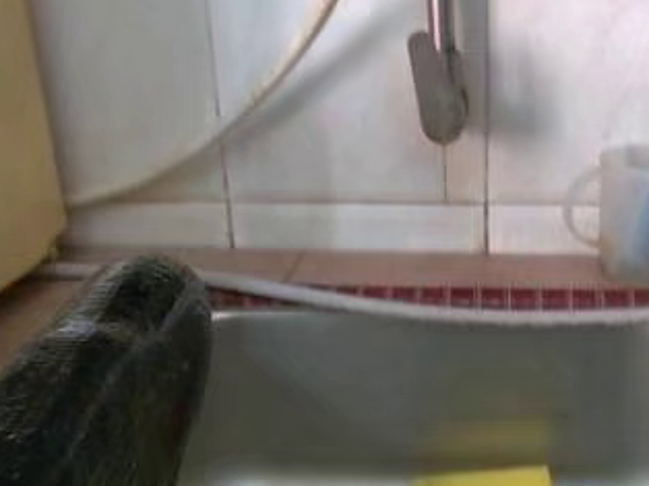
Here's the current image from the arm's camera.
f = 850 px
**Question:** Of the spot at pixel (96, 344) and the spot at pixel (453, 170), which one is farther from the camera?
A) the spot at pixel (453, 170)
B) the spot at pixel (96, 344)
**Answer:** A)

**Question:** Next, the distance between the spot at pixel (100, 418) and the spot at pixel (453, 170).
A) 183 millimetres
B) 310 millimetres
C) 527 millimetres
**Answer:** C)

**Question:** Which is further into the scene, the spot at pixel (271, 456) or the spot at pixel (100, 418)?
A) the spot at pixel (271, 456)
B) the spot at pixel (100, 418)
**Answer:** A)

